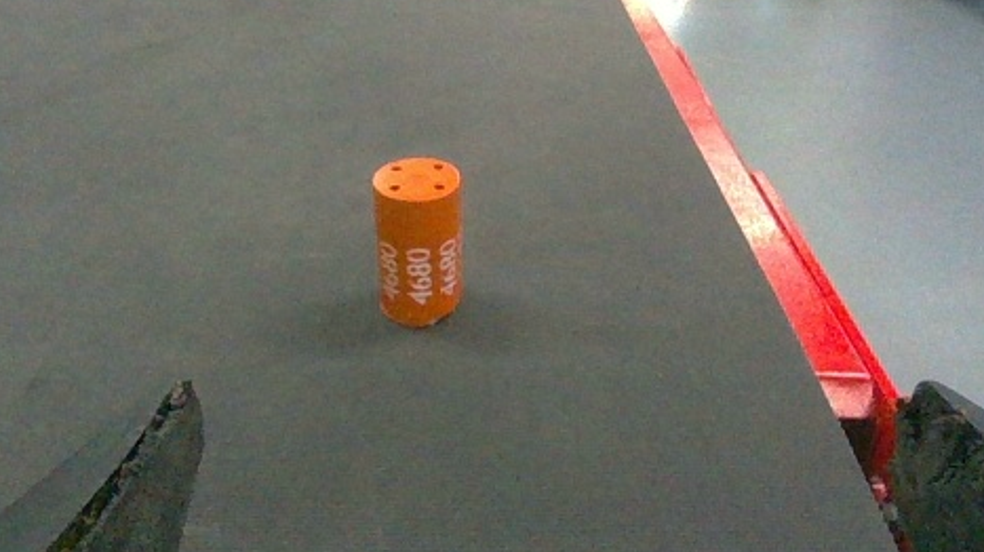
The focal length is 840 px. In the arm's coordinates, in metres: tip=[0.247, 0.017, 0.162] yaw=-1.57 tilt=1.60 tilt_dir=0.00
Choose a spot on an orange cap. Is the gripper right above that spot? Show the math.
Orange cap: at (418, 243)
Going straight down, the gripper lands: below the image
Offset right in the image ≈ -0.035 m
Offset up in the image ≈ 0.282 m
Image right, in the arm's axes = (cos(yaw), sin(yaw)) = (cos(-1.57), sin(-1.57)) = (0.001, -1.000)
Image up, in the arm's axes = (-sin(yaw), cos(yaw)) = (1.000, 0.001)
Move = offset right * image right + offset up * image up = -0.035 * (0.001, -1.000) + 0.282 * (1.000, 0.001) = (0.282, 0.035) m
Goal = tip + move = (0.247, 0.017) + (0.282, 0.035) = (0.529, 0.052) m
Distance to move = sqrt(0.282^2 + 0.035^2) = 0.284 m
Lined up (within 0.02 m)? 0.284 >= 0.02, so no
